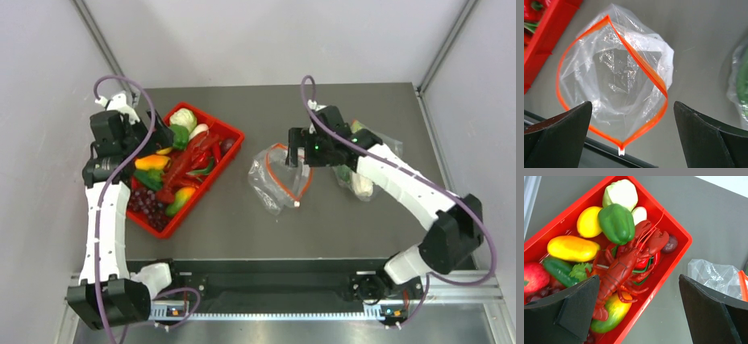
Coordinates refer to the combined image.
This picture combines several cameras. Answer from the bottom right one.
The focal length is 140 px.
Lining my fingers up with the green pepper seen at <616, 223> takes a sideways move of 2 in left.
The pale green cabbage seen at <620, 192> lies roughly 10 in from the fingertips.
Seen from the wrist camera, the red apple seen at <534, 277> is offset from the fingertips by 9 in left.
